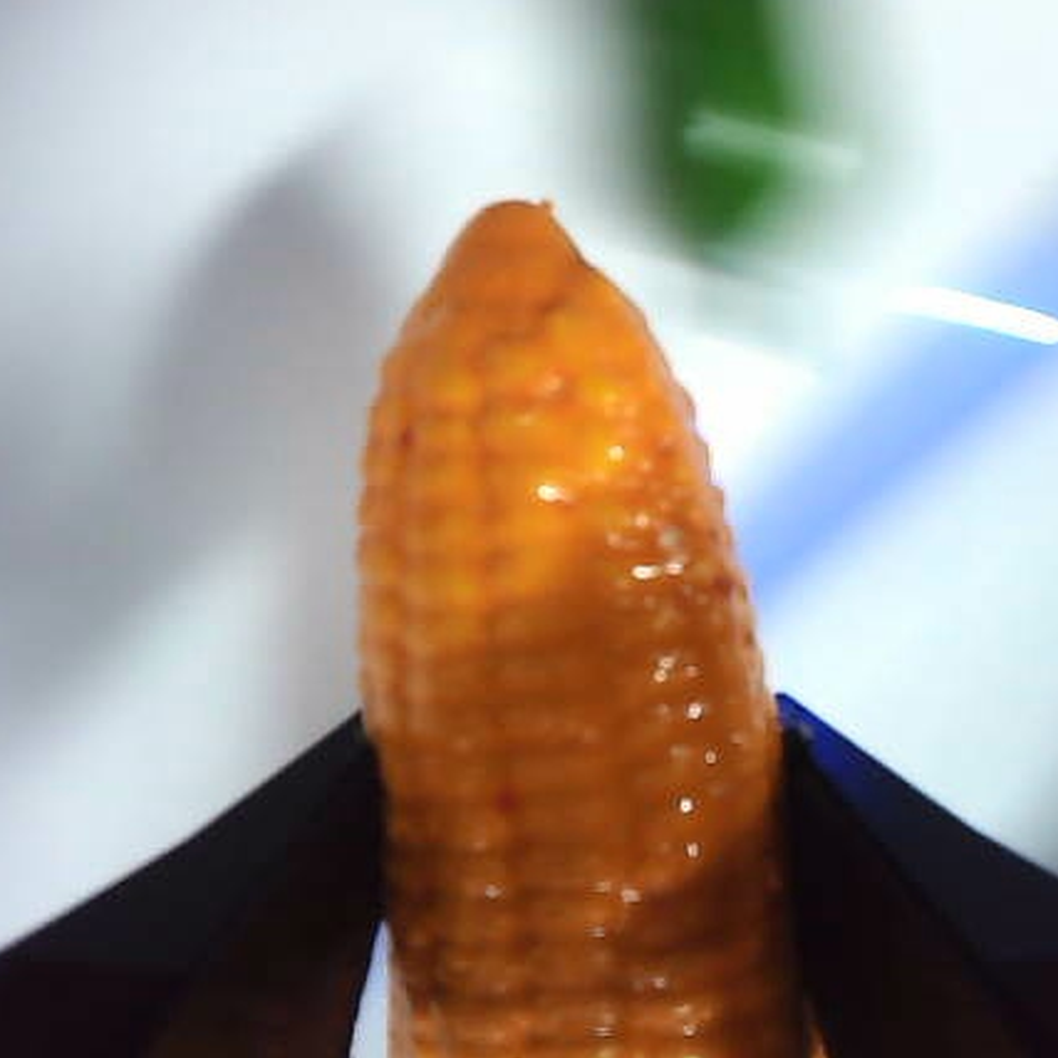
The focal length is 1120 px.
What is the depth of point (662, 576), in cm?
10.4
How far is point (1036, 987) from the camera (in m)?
0.071
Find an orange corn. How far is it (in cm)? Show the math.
Location: (561, 732)
Edge pixels: (362, 672), (757, 644)
Apparent size = sqrt((757 - 362)^2 + (672 - 644)^2) = 396 px
True size ≈ 3.9 cm
Depth = focal length * true size / apparent size = 1120 * 3.9 / 396 = 11.0 cm
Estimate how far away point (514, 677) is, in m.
0.102
